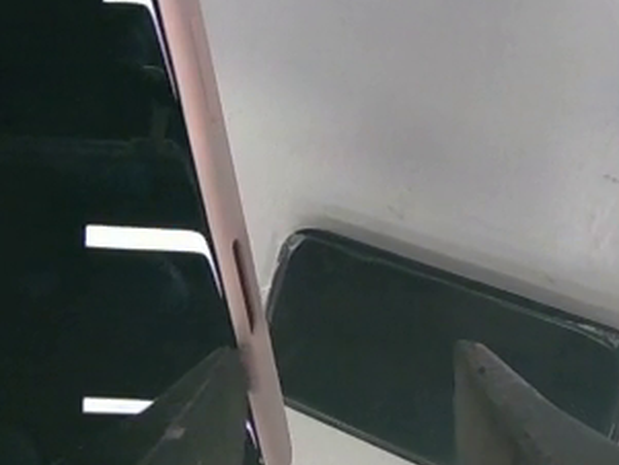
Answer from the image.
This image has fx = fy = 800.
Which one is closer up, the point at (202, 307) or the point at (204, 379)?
The point at (204, 379)
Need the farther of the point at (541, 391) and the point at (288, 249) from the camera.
The point at (288, 249)
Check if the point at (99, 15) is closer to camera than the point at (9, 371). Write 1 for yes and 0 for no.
1
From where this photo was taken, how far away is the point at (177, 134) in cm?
14 cm
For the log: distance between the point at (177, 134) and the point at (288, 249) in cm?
21 cm
